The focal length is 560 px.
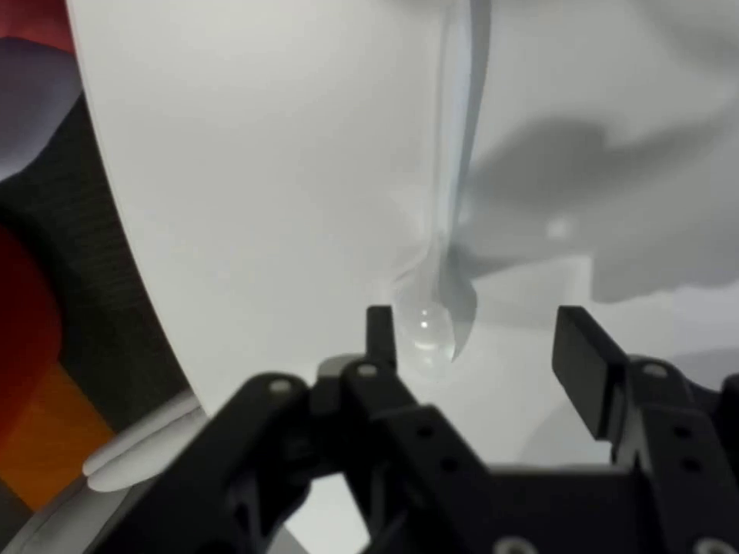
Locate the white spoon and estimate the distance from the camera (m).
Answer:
[446,188], 0.188 m

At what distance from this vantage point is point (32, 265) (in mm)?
1015

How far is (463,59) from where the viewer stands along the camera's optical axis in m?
0.17

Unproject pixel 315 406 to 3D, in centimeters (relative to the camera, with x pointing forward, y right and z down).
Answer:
(11.9, -1.1, 2.7)

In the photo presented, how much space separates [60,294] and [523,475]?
1175mm

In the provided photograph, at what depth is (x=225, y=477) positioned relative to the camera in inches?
3.58

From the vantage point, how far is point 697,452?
91 millimetres

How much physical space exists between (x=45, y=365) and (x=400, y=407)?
109.6 cm

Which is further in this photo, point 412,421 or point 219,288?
point 219,288

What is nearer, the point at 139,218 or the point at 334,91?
the point at 334,91

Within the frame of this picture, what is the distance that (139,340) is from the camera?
3.686 ft

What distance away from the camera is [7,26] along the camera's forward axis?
0.36 m

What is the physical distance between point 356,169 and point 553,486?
0.13 metres

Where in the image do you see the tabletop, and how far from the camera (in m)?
(258, 191), 0.207 m

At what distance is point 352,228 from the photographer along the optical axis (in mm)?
206

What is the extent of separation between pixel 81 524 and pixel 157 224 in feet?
1.95

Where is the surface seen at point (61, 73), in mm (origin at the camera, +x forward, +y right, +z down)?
(408, -222, -147)

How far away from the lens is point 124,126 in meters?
0.20

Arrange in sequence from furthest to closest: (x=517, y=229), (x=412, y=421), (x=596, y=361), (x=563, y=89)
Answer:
1. (x=517, y=229)
2. (x=563, y=89)
3. (x=596, y=361)
4. (x=412, y=421)
